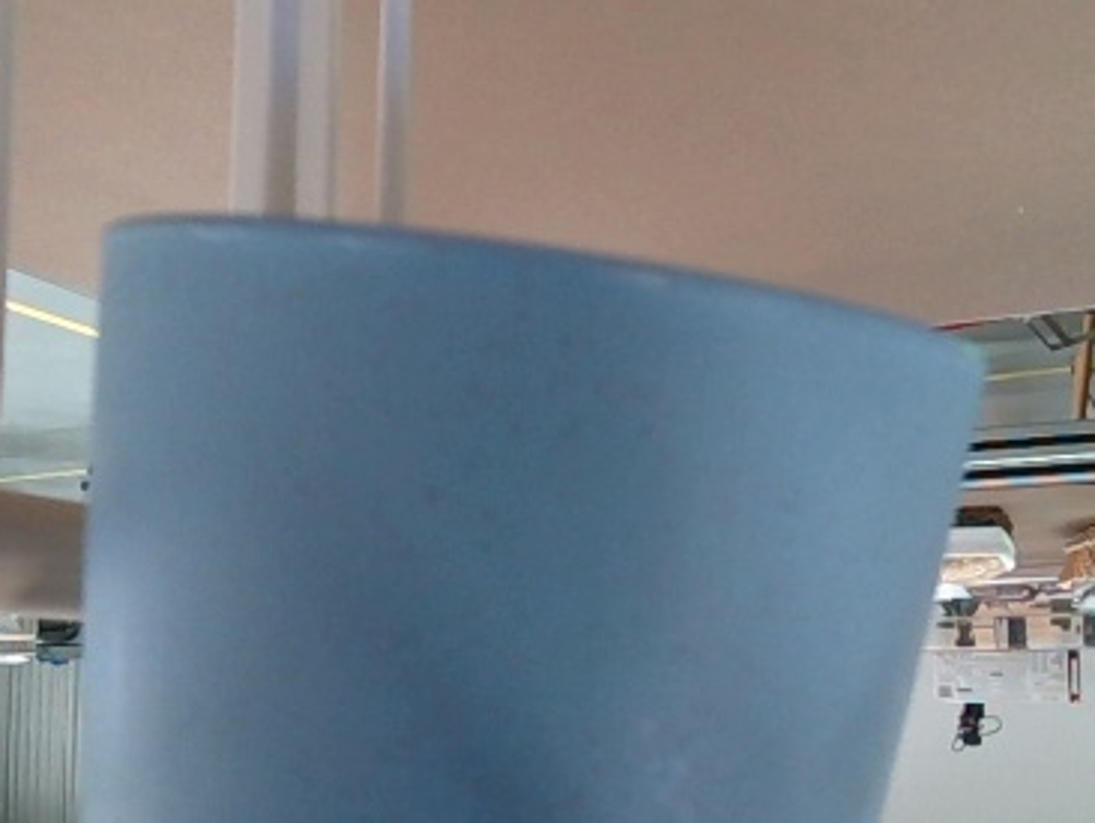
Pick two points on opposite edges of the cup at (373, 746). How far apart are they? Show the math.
Actual size ≈ 6.9 cm
Opposite edges: (84, 731), (891, 773)
Size in pixels = √((891 − 84)² + (773 − 731)²) = 808 px
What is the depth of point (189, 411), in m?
0.08
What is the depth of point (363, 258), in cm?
7.4
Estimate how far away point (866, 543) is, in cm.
8.6
